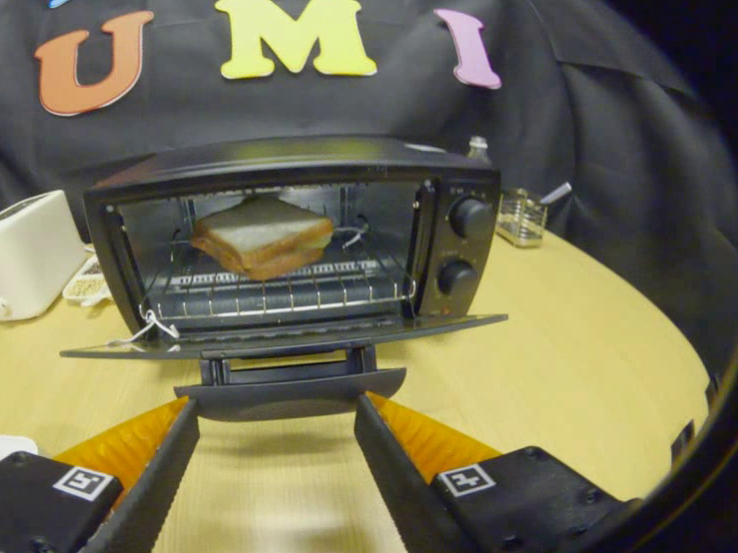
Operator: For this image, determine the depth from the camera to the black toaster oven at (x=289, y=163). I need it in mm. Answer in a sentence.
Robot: The camera is separated from the black toaster oven at (x=289, y=163) by 194 mm.
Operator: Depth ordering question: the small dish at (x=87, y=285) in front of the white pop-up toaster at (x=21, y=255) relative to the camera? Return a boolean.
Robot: false
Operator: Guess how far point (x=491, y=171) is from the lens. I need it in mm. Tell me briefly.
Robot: Point (x=491, y=171) sits 239 mm from the camera.
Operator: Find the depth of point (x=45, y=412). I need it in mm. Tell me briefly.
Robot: Point (x=45, y=412) sits 151 mm from the camera.
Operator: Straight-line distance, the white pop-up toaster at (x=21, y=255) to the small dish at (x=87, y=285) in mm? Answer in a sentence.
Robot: Going straight from the white pop-up toaster at (x=21, y=255) to the small dish at (x=87, y=285) covers 111 mm.
